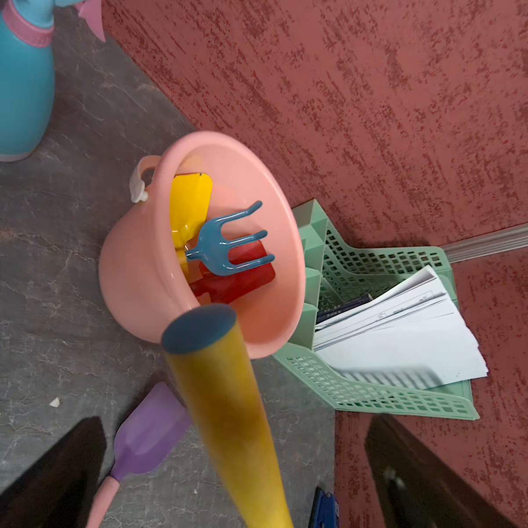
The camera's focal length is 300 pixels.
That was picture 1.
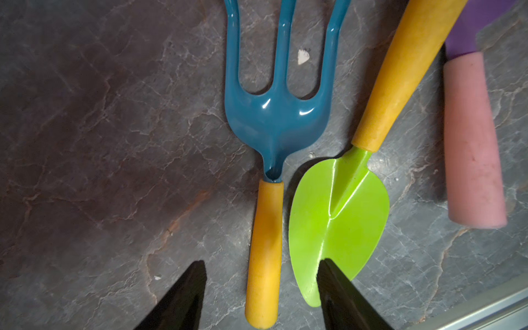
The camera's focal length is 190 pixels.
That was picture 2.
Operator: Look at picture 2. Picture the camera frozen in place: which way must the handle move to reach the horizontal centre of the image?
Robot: Left
